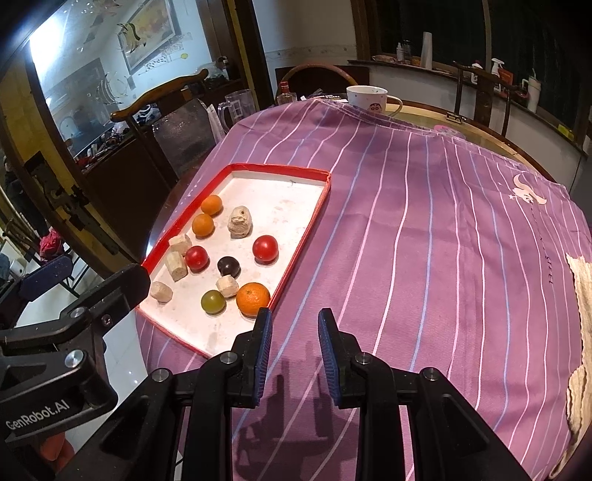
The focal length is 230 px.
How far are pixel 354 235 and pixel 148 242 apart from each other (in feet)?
1.283

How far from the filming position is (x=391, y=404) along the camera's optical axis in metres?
0.053

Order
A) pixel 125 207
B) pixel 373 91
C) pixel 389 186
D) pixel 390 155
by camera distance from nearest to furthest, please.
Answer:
pixel 389 186 → pixel 390 155 → pixel 373 91 → pixel 125 207

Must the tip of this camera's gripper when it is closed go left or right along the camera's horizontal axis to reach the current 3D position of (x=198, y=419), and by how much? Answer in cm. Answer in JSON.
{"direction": "left", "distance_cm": 2.8}

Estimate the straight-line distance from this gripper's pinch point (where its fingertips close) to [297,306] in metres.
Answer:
0.110

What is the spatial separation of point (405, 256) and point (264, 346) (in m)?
0.224

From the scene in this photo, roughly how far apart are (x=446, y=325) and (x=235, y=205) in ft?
1.131

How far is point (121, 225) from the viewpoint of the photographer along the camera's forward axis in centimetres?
98.6

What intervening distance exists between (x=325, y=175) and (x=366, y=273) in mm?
170

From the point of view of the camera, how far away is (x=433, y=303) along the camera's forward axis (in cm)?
21.2

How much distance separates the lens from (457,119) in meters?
0.575

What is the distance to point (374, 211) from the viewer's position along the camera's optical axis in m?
0.299

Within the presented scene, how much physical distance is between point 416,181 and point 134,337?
150.1 centimetres

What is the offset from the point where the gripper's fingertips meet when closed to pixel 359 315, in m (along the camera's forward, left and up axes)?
(0.092, -0.068, -0.026)

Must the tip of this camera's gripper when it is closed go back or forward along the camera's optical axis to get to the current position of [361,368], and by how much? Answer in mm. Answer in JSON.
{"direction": "back", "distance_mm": 57}

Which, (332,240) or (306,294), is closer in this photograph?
(306,294)

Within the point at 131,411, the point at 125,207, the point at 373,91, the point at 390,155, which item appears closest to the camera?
the point at 131,411

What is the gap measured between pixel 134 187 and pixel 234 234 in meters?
1.027

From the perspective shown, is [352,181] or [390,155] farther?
[390,155]

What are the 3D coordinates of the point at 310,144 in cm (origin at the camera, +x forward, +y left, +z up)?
(40.9, -3.5, 21.8)

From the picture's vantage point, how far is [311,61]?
1.294m

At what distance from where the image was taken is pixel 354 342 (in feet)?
0.296

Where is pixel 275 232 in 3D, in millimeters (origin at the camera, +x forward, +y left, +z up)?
(307, 23, 30)

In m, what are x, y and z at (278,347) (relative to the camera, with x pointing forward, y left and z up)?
(0.215, 0.014, -0.092)

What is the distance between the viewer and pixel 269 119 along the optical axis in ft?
1.461

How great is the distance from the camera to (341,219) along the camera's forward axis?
301 millimetres
